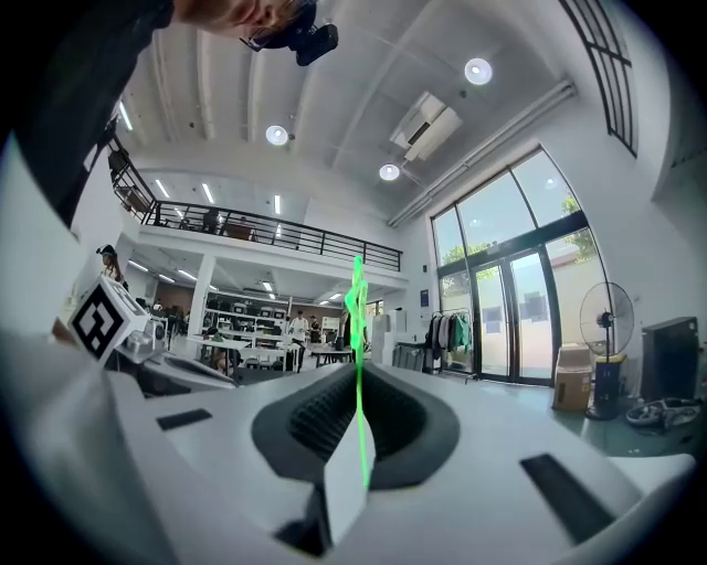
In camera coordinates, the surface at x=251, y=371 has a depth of 3.00 m.
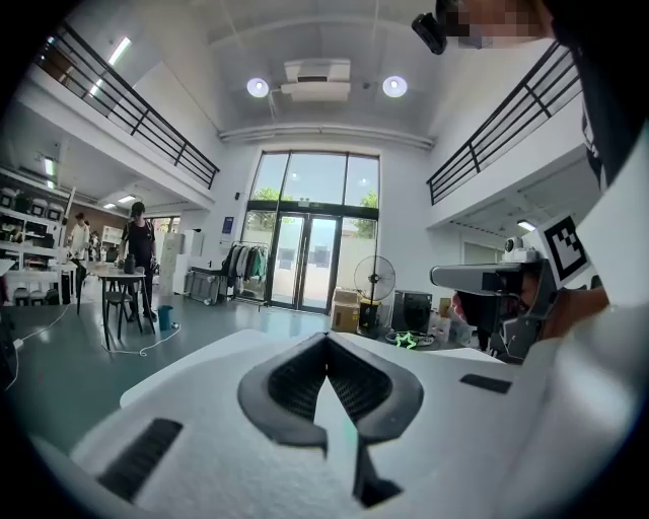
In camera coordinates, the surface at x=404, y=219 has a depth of 3.60 m.
